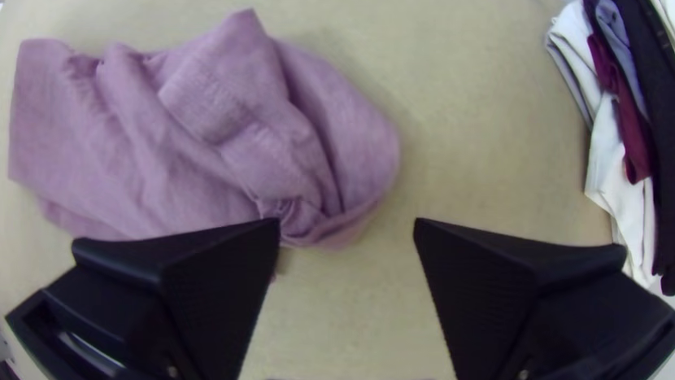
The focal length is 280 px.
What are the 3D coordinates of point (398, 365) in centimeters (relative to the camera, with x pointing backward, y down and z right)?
(-16.2, 12.3, 3.9)

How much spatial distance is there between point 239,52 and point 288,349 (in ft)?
0.551

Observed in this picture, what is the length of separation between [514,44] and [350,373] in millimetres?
288

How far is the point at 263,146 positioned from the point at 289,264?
0.247 ft

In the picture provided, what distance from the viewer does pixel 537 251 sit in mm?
55

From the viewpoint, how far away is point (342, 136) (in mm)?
127

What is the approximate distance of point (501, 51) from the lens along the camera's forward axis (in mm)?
179

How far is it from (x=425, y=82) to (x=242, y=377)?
0.776 ft

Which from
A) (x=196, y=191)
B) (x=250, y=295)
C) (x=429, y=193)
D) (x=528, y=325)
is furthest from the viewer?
(x=429, y=193)

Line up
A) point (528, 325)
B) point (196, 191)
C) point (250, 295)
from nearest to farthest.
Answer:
point (528, 325)
point (250, 295)
point (196, 191)

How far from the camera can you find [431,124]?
0.170 meters

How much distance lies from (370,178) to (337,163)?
0.057 feet

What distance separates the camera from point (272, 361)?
15.4 centimetres

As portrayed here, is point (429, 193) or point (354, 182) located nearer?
point (354, 182)

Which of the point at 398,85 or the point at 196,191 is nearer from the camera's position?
the point at 196,191

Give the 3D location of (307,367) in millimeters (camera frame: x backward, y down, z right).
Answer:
(-156, 117, -21)

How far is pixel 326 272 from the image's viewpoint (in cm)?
16.0

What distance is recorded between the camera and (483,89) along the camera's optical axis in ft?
0.575

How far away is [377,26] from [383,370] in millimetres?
238

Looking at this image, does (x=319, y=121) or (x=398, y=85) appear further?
(x=398, y=85)

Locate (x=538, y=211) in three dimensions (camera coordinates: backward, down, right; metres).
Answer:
(-0.177, 0.022, 0.155)

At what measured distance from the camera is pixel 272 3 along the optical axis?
162 mm

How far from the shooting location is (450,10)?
0.176m
